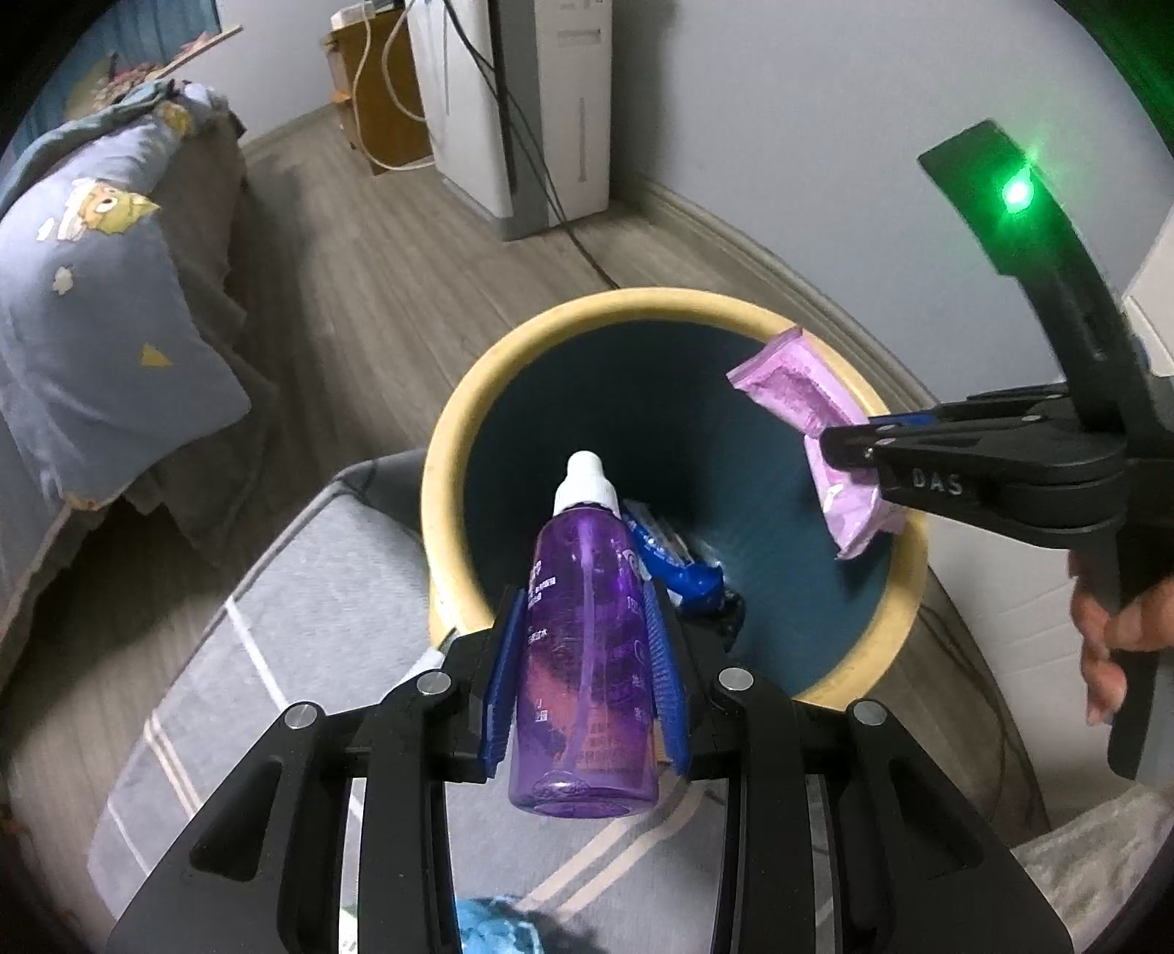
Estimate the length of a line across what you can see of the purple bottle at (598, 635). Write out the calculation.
Real span ≈ 2.7 cm
Opposite edges: (527, 630), (646, 640)
Span in the image = √((646 − 527)² + (640 − 630)²) = 119 px
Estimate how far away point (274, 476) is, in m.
0.51
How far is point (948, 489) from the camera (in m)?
0.09
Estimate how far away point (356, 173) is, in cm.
98.7
